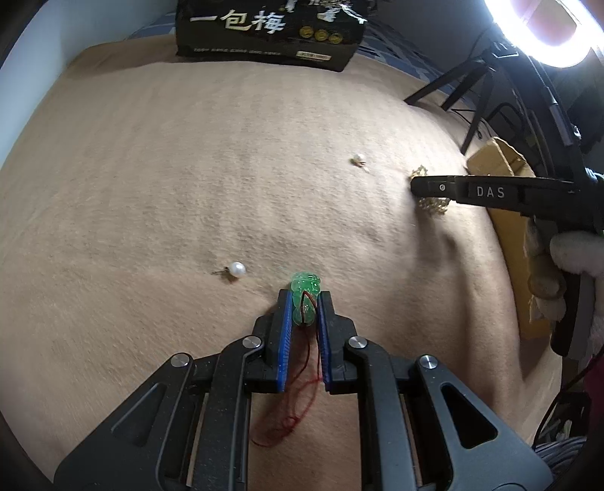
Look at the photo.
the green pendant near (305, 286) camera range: 4.9 in
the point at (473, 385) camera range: 5.2 in
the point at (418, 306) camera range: 5.8 in
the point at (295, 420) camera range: 3.9 in
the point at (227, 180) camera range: 5.8 in
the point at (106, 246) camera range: 4.2 in
